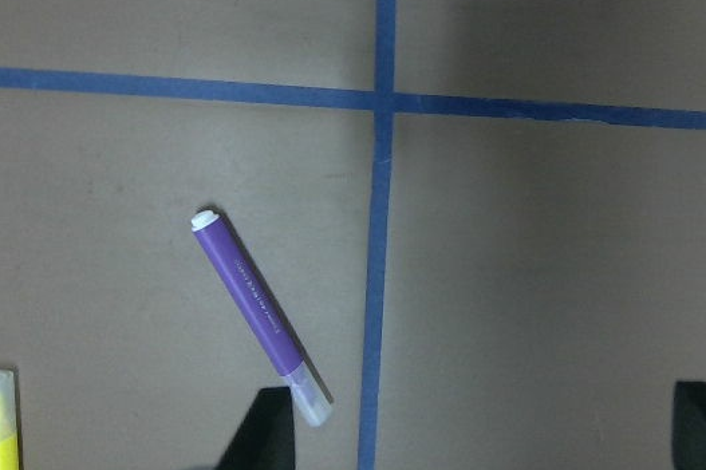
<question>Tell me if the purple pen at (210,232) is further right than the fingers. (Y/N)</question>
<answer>N</answer>
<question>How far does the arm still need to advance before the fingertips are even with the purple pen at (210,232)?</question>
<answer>0.158 metres</answer>
